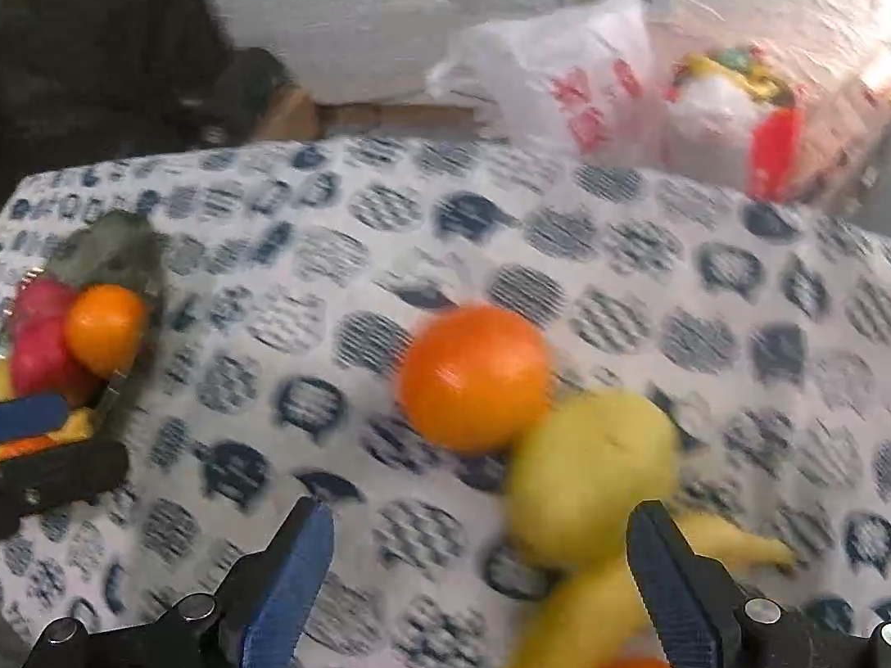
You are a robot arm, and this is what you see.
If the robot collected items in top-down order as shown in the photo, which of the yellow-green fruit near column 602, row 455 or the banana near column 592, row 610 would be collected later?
the banana

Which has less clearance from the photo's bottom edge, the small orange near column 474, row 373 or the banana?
the banana

